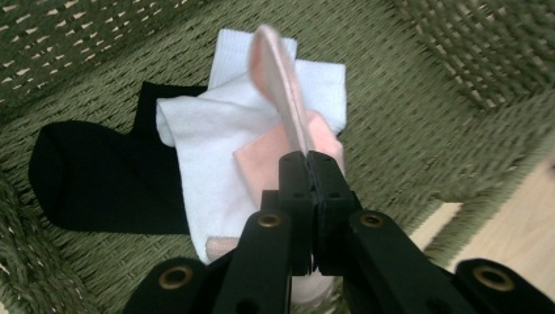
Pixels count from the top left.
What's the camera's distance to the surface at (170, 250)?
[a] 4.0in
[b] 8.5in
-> [b] 8.5in
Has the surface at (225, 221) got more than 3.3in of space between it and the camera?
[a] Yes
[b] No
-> [a] Yes
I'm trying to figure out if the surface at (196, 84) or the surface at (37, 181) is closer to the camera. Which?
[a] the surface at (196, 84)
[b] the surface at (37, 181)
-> [b] the surface at (37, 181)
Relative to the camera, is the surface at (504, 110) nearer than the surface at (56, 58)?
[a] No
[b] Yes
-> [a] No
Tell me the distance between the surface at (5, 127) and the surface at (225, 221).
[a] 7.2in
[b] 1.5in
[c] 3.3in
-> [a] 7.2in
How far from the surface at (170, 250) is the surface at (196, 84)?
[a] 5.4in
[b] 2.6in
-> [a] 5.4in
